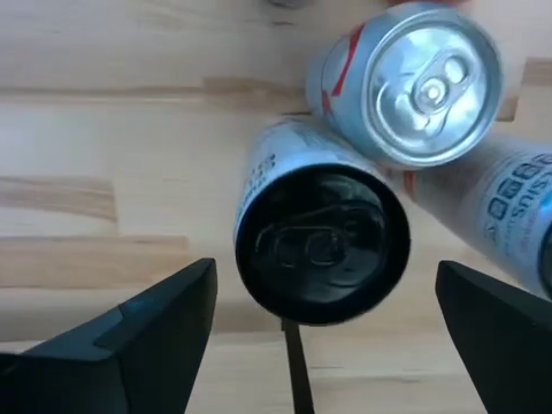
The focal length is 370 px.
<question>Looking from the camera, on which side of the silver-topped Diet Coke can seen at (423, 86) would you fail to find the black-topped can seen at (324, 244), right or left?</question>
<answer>Right.</answer>
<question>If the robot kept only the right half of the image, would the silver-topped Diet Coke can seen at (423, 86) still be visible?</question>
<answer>Yes.</answer>
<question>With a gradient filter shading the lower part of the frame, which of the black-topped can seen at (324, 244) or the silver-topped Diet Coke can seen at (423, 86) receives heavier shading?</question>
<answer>The black-topped can.</answer>
